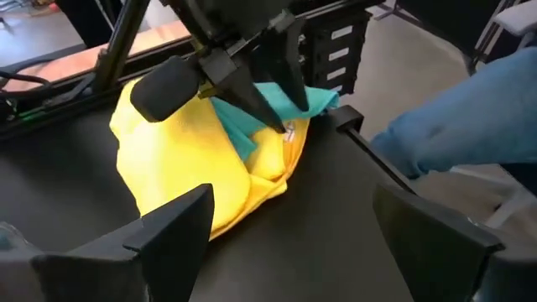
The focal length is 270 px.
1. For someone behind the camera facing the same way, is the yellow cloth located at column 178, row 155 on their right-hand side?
No
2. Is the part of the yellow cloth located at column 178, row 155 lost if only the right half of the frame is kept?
Yes
